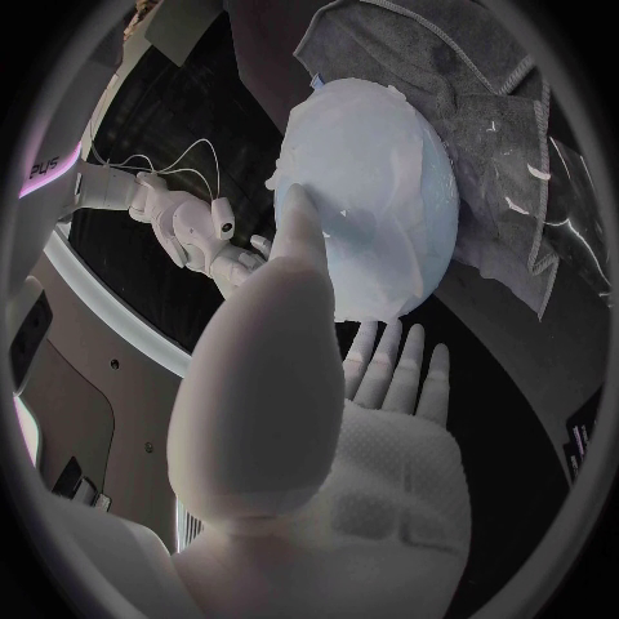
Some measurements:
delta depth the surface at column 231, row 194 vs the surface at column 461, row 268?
62.5 cm

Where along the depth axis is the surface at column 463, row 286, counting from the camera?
20.5 cm

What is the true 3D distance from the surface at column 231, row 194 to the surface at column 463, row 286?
102.3 cm

